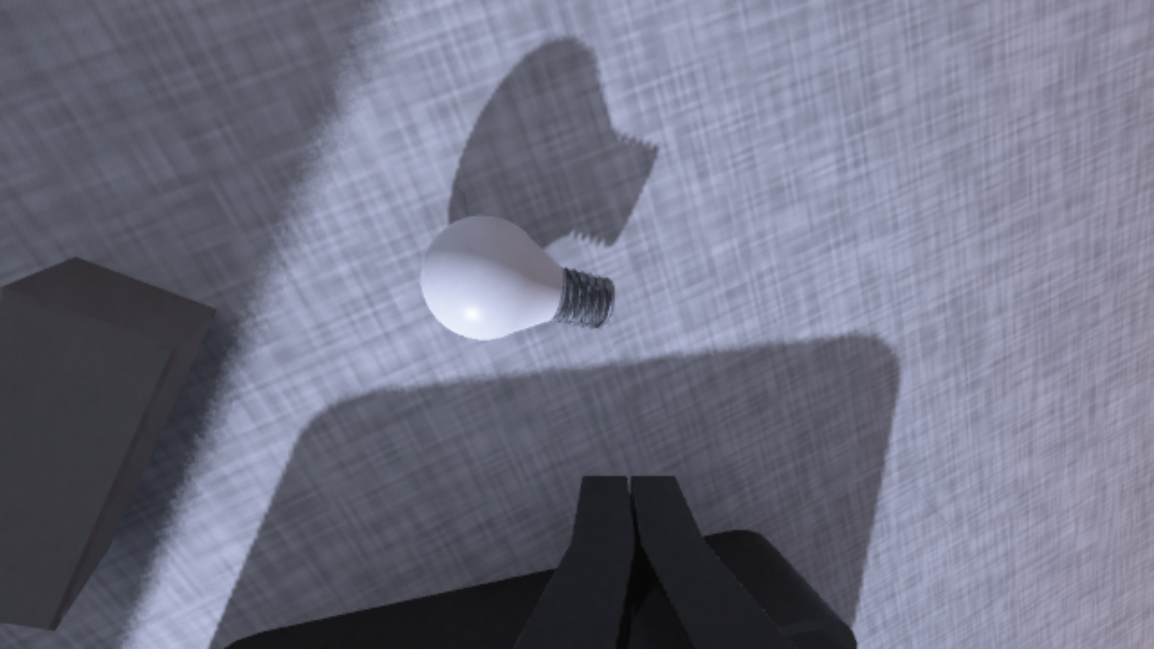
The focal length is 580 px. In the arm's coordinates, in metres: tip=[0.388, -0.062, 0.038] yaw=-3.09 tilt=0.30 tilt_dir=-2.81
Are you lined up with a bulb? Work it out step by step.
Bulb: pixel (505, 282)
Spot straight below the gripper: (541, 380)
Gap right in the image: about -0.014 m
Gap up in the image: about 0.037 m
Image right, in the arm's axes = (cos(yaw), sin(yaw)) = (cos(-3.09), sin(-3.09)) = (-0.999, -0.052)
Image up, in the arm's axes = (-sin(yaw), cos(yaw)) = (0.052, -0.999)
Move = gap right * image right + gap up * image up = -0.014 * (-0.999, -0.052) + 0.037 * (0.052, -0.999) = (0.016, -0.036) m
Goal = tip + move = (0.388, -0.062) + (0.016, -0.036) = (0.404, -0.098) m
Length of the move = sqrt(0.016^2 + (-0.036)^2) = 0.039 m
Lined up (within 0.02 m)? 0.039 >= 0.02, so no
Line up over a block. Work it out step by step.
Block: pixel (80, 420)
Spot straight below the gripper: (541, 380)
Gap right in the image: about -0.094 m
Gap up in the image: about 0.017 m, after correcting for the viewing angle (in raw pixels, the point is below the landing spot)
Image right, in the arm's axes = (cos(yaw), sin(yaw)) = (cos(-3.09), sin(-3.09)) = (-0.999, -0.052)
Image up, in the arm's axes = (-sin(yaw), cos(yaw)) = (0.052, -0.999)
Move = gap right * image right + gap up * image up = -0.094 * (-0.999, -0.052) + 0.017 * (0.052, -0.999) = (0.095, -0.012) m
Goal = tip + move = (0.388, -0.062) + (0.095, -0.012) = (0.483, -0.074) m
Length of the move = sqrt(0.095^2 + (-0.012)^2) = 0.096 m
Lined up to begin with (within 0.02 m)? 0.096 >= 0.02, so no
